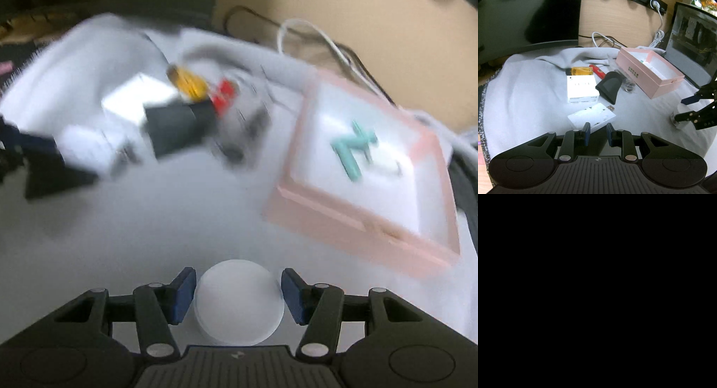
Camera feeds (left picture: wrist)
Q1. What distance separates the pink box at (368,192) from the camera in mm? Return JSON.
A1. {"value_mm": 278}

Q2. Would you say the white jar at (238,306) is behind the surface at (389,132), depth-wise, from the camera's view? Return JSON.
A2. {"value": false}

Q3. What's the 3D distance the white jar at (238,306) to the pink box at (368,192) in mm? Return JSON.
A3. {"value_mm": 223}

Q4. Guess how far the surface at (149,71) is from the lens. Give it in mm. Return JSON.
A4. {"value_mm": 334}

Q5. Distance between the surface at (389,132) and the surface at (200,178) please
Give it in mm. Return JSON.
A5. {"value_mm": 262}

